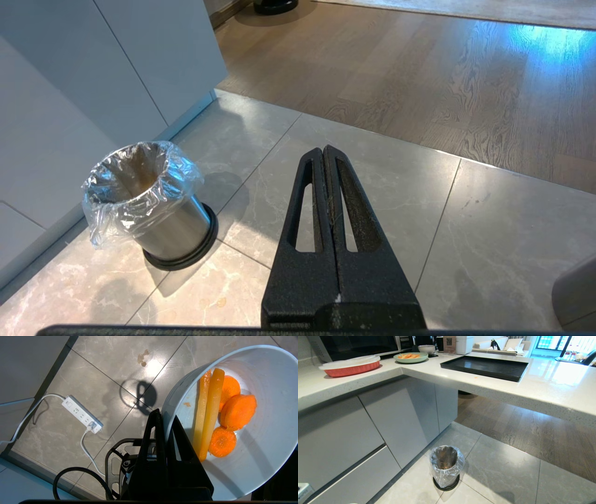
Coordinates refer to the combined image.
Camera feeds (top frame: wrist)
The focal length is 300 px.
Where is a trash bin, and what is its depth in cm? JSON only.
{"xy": [149, 206], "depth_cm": 62.3}
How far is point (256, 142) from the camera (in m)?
1.10
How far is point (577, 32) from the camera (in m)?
1.28
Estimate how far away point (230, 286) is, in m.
0.77
